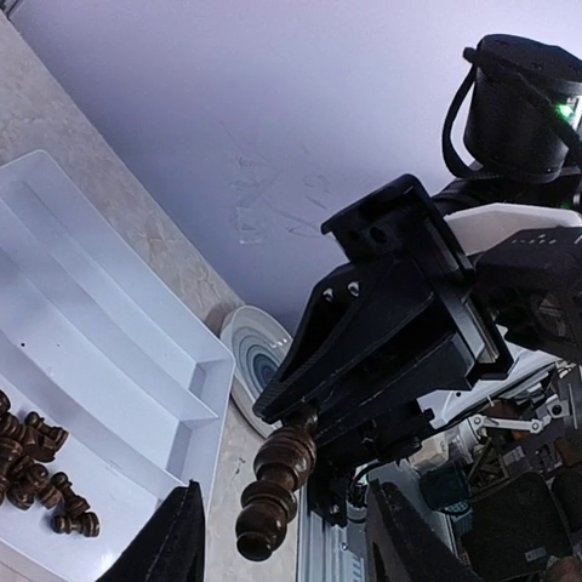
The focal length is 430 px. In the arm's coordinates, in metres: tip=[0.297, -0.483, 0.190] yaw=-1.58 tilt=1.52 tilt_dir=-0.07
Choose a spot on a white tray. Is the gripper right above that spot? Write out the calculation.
White tray: at (23, 296)
Going straight down, the gripper lands at: (266, 510)
Error right in the picture ~ -0.078 m
Error up in the picture ~ 0.175 m
Picture right, in the arm's axes = (cos(yaw), sin(yaw)) = (cos(-1.58), sin(-1.58)) = (-0.009, -1.000)
Picture up, in the arm's axes = (-sin(yaw), cos(yaw)) = (1.000, -0.009)
Move = error right * picture right + error up * picture up = -0.078 * (-0.009, -1.000) + 0.175 * (1.000, -0.009) = (0.176, 0.076) m
Target = tip + move = (0.297, -0.483) + (0.176, 0.076) = (0.473, -0.407) m
Distance to move = sqrt(0.176**2 + 0.076**2) = 0.192 m
Lined up (within 0.02 m)? 0.192 >= 0.02, so no
